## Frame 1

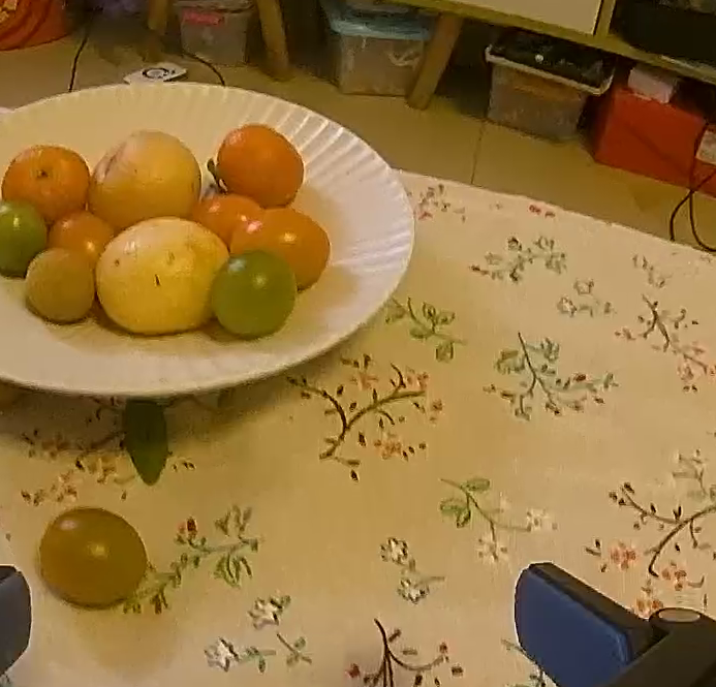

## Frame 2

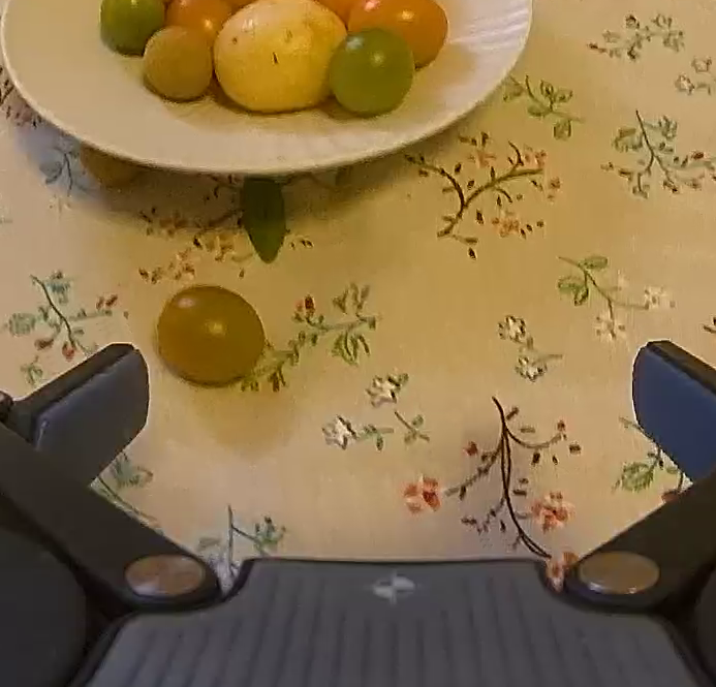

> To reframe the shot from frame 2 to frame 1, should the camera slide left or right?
right
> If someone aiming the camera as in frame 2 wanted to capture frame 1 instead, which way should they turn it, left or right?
right
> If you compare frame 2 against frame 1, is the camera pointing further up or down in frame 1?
up
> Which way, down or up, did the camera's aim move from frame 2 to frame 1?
up
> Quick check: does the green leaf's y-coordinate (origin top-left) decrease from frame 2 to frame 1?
no
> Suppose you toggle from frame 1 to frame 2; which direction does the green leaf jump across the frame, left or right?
right
